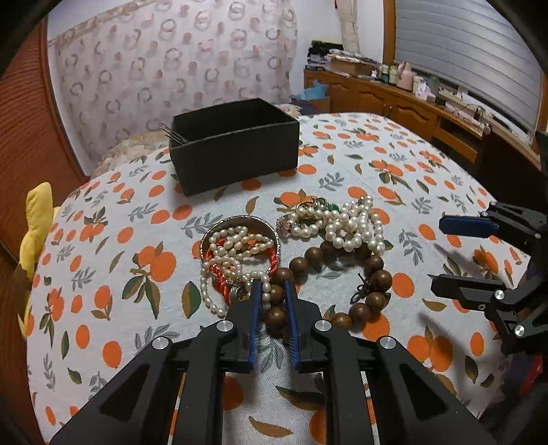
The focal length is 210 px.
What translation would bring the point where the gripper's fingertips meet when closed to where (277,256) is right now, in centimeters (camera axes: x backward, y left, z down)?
(-1.4, -0.3, -1.8)

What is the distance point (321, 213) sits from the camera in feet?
0.536

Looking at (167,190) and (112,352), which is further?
(167,190)

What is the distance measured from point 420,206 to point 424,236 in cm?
4.5

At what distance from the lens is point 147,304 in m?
0.127

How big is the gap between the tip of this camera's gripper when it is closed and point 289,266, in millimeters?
19

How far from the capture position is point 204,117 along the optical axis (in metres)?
0.252

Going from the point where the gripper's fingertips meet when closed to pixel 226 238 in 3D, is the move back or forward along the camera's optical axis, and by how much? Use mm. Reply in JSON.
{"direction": "forward", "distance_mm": 27}

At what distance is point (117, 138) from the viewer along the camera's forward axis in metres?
1.460

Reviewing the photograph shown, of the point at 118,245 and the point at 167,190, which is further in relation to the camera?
the point at 167,190

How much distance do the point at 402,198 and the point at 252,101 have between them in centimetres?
23.6

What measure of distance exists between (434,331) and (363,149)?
249 mm

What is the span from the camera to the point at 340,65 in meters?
1.328

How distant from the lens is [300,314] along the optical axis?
0.292ft

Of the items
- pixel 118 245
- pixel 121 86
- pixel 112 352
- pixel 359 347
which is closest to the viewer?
pixel 359 347

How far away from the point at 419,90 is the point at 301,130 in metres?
1.378

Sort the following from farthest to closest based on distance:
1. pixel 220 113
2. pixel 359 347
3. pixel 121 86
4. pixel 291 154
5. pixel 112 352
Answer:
pixel 121 86, pixel 220 113, pixel 291 154, pixel 112 352, pixel 359 347

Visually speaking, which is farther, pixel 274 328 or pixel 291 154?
pixel 291 154

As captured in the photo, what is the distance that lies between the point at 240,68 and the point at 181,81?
1.874ft

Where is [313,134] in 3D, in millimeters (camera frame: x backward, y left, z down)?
(-296, -62, -152)

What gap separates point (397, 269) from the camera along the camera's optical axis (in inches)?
5.53

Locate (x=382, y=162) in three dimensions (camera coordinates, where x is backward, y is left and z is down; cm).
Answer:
(-24.3, -14.6, -9.4)

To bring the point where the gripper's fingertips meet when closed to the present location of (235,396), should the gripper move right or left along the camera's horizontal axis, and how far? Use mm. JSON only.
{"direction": "left", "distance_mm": 21}

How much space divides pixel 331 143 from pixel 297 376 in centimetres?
28.0

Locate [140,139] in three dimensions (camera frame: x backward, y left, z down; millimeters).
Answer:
(-1031, 829, -586)

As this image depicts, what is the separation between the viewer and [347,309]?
0.124 meters

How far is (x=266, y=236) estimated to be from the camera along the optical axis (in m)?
0.159
